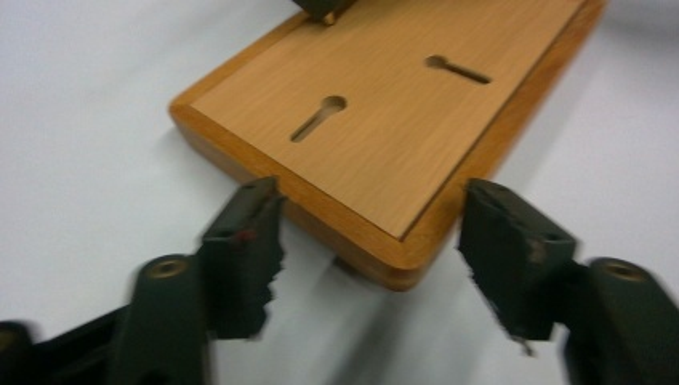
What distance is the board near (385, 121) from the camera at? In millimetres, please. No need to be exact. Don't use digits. One hundred thirty-nine millimetres.
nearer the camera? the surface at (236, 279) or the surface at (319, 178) The surface at (236, 279).
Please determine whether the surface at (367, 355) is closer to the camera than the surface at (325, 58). Yes.
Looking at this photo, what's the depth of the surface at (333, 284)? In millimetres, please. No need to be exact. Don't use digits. One hundred twenty-eight millimetres.
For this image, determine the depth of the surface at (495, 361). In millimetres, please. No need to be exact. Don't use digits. One hundred seventeen millimetres.
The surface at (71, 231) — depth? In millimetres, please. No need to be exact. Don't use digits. One hundred thirty-six millimetres.
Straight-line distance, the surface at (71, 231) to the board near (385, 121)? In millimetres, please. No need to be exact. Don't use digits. One hundred thirty-two millimetres.
